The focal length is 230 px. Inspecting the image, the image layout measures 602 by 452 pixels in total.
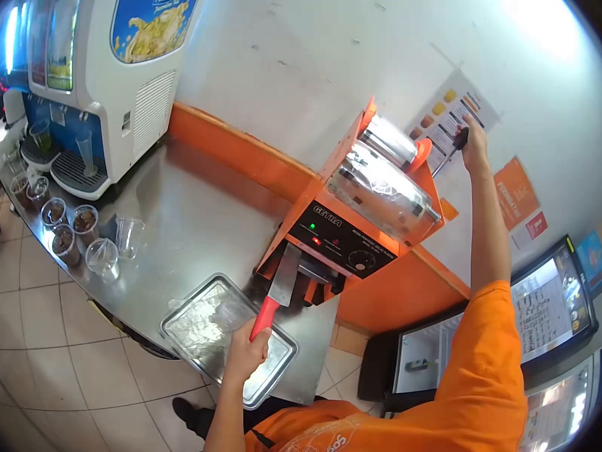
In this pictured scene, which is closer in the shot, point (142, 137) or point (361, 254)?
point (361, 254)

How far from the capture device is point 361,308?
156.7 cm

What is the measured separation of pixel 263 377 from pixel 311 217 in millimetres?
427

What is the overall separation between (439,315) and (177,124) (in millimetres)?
1740

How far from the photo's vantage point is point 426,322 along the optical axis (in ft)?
4.198

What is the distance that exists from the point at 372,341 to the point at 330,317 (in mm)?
1114

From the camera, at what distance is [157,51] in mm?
370

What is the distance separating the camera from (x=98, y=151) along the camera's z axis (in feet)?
1.356

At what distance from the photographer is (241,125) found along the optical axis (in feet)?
2.383

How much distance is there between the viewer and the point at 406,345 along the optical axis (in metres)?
1.294

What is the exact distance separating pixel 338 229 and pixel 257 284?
1.117 feet

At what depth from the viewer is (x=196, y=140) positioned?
2.532 ft

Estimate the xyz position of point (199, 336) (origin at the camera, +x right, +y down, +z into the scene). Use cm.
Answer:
(-24.6, 27.4, 48.4)

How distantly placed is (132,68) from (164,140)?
0.490 metres

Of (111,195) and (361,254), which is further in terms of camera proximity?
(111,195)

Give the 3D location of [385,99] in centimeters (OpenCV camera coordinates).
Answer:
(24.8, -36.0, 56.1)

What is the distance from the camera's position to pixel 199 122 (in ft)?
2.399

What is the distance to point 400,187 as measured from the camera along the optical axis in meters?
0.320

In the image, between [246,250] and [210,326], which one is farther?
[246,250]

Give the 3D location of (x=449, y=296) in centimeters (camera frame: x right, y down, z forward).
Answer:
(90.9, 42.2, 115.0)

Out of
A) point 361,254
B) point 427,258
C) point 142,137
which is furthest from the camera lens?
point 427,258

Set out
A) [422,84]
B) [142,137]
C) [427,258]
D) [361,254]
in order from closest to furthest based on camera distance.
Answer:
1. [361,254]
2. [422,84]
3. [142,137]
4. [427,258]

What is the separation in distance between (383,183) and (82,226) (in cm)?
65.9
